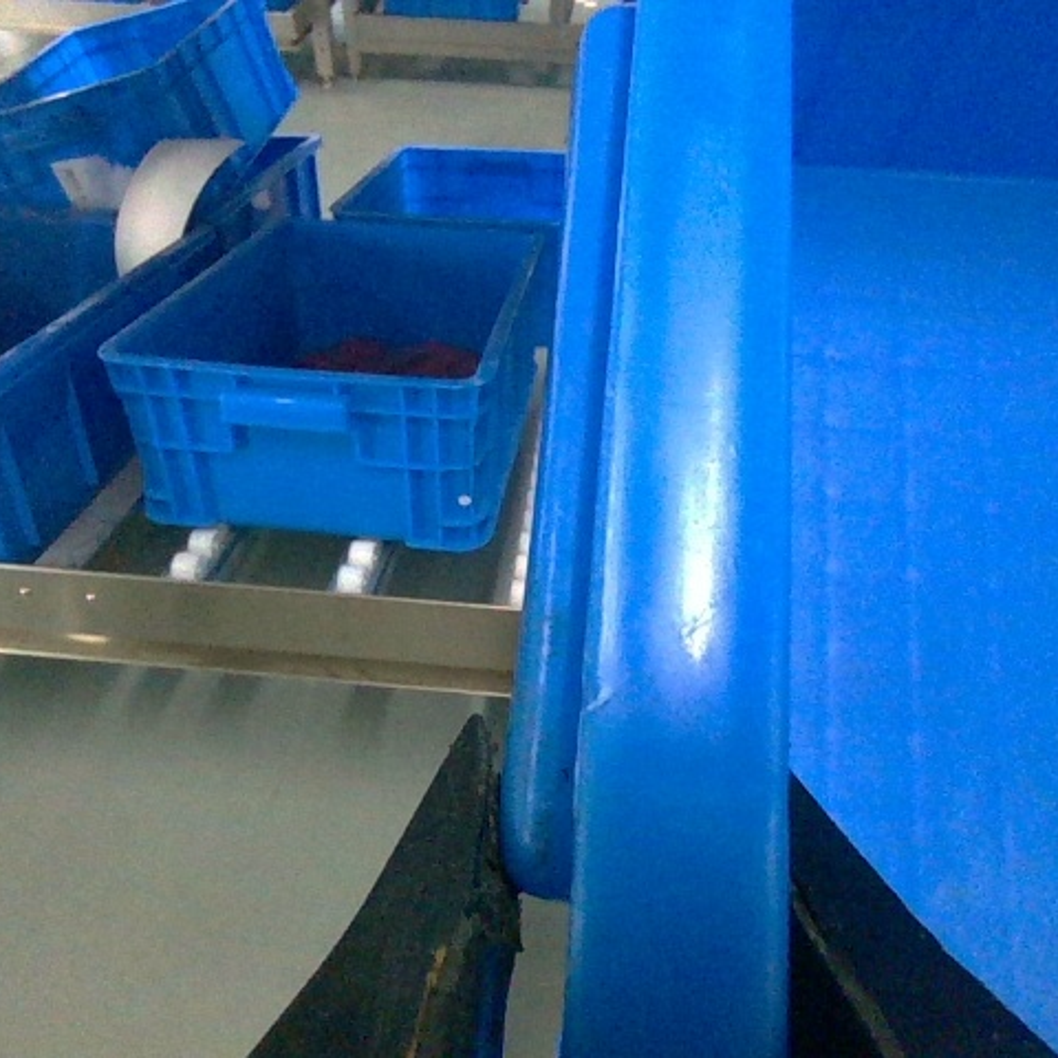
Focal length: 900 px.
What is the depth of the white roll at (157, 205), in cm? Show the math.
True span ~ 18.6 cm
Opposite edges: (117, 267), (200, 140)
Span in pixels = sqrt((200 - 117)**2 + (267 - 140)**2) = 152 px
Distance from the camera = focal length * true span / span in pixels = 900 * 18.6 / 152 = 110.1 cm
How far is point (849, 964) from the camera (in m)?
0.063
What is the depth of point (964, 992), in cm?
6.3
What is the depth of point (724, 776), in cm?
6.7
